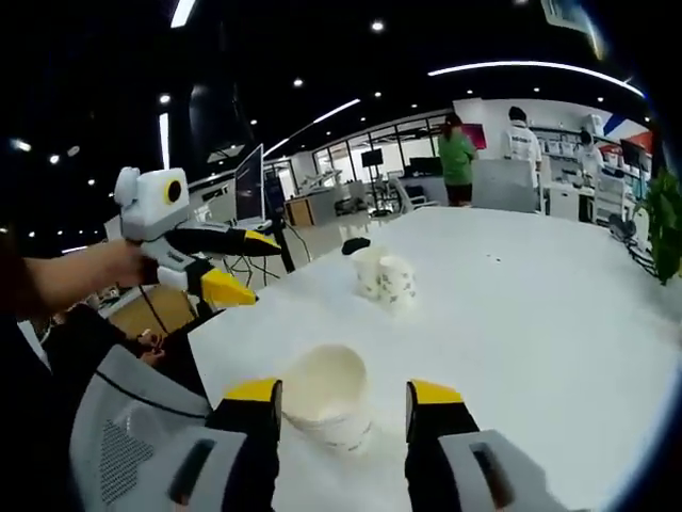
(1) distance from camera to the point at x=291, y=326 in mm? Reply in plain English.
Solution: 401 millimeters, roughly.
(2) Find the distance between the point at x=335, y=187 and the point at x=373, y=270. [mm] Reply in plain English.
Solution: Estimated: 4986 millimeters.
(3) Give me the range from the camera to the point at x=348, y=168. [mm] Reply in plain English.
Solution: 5086 millimeters.
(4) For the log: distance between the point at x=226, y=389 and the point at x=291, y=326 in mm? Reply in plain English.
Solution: About 169 millimeters, straight-line.
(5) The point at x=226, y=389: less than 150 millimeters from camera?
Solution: no
